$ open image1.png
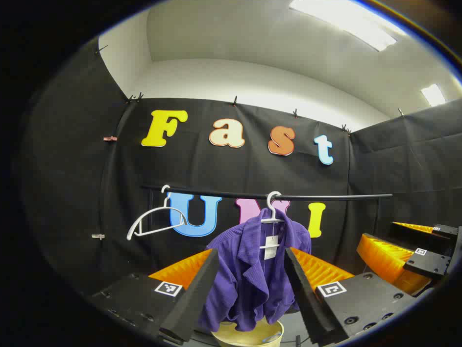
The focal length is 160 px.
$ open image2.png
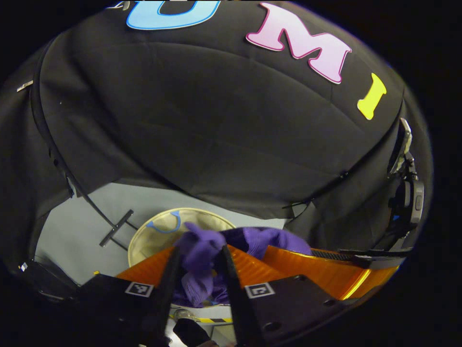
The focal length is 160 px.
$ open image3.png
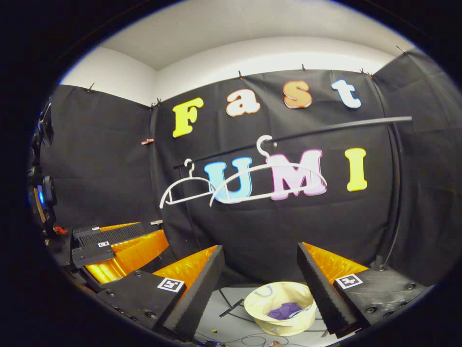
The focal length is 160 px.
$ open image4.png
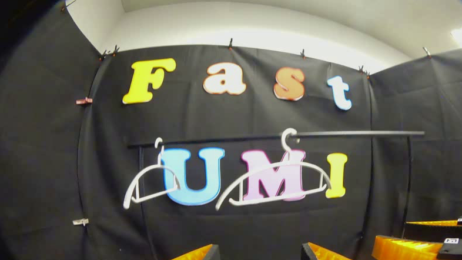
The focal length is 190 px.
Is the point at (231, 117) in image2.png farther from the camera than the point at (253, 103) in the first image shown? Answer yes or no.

No

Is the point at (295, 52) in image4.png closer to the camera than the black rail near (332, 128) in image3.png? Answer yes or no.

No

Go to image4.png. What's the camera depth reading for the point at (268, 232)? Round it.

About 83 cm

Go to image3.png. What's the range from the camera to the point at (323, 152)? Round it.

About 78 cm

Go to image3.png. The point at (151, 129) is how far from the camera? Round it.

About 114 cm

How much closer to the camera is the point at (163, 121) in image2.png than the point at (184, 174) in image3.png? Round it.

50 cm

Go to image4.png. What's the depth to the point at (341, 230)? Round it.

About 85 cm

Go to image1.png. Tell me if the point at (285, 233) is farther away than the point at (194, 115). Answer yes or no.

No

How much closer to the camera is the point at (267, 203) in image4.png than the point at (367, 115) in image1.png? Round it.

64 cm

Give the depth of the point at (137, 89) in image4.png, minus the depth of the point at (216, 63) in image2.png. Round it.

66 cm

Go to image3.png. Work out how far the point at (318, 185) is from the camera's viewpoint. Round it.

About 79 cm

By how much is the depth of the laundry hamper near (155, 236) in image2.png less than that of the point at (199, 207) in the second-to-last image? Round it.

61 cm

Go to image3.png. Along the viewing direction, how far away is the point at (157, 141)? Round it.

About 111 cm

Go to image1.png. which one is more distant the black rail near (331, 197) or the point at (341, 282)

The black rail near (331, 197)

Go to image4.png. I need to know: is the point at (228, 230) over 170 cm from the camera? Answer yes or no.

No

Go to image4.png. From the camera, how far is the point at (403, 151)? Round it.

About 80 cm

